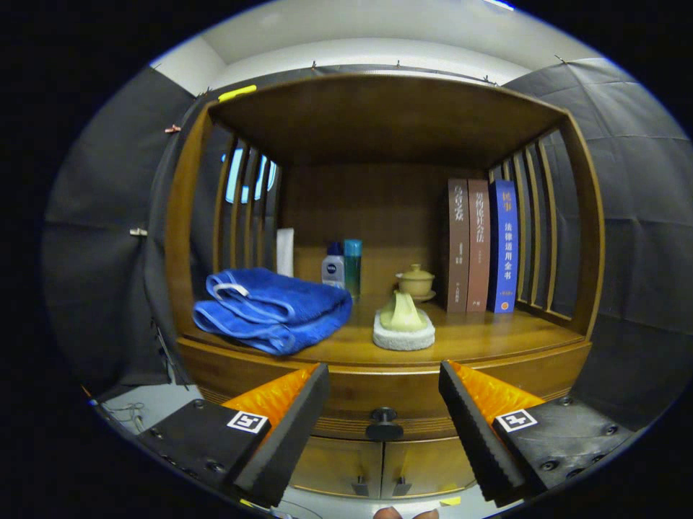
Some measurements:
Query: Give me the depth of the lidded cup at <416, 280>. No need to be exact.
Result: 44 cm
Query: what is distance of the wooden cabinet at <381, 217> to the camera
No need to be exact.
Result: 54 cm
Query: Tell which is farther away: the surface at <432, 272> or the yellow-green cloth at <403, 324>.
Result: The surface at <432, 272>
Query: which is deeper the countertop at <496, 334> or the surface at <536, 284>
Result: The surface at <536, 284>
Query: Does the folded blue towel at <271, 310> appear closer to the camera than the surface at <256, 379> in this picture?
Result: No
Query: what is distance of the surface at <303, 203> to the camera
No need to be exact.
Result: 57 cm
Query: How far from the camera would you say the surface at <325, 269> is? No need to be exact.
Result: 52 cm
